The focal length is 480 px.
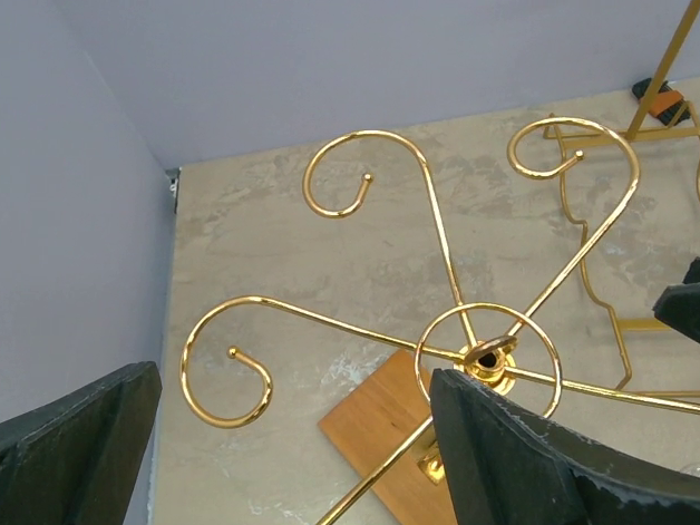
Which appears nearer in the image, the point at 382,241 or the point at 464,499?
the point at 464,499

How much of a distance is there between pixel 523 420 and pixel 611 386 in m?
0.472

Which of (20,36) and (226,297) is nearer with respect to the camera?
(20,36)

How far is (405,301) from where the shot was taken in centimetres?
55.6

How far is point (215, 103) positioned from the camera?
2.013 feet

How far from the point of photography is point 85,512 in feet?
0.276

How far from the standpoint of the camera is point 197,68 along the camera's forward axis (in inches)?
22.29

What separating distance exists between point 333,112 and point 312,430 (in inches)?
16.15

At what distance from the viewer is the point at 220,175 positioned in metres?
0.675

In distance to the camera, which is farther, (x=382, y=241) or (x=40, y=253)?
(x=382, y=241)

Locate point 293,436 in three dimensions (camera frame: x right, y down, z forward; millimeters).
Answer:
(-60, 182, 495)

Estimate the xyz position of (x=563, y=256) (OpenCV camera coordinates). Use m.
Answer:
(0.242, -0.006, 0.564)

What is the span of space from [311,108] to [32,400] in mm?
468

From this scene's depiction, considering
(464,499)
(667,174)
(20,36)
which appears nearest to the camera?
(464,499)

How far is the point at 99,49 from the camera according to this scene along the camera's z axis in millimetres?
528

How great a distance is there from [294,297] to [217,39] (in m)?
0.311

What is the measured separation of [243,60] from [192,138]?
0.146 m

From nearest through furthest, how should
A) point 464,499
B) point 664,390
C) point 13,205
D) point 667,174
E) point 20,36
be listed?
point 464,499
point 13,205
point 20,36
point 664,390
point 667,174

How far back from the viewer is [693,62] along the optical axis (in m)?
0.654

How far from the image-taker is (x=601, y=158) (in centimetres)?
62.5

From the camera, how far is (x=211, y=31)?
53.1 centimetres

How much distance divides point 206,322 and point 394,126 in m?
0.373

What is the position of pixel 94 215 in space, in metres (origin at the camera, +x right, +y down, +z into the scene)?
(-0.280, -0.051, 0.501)
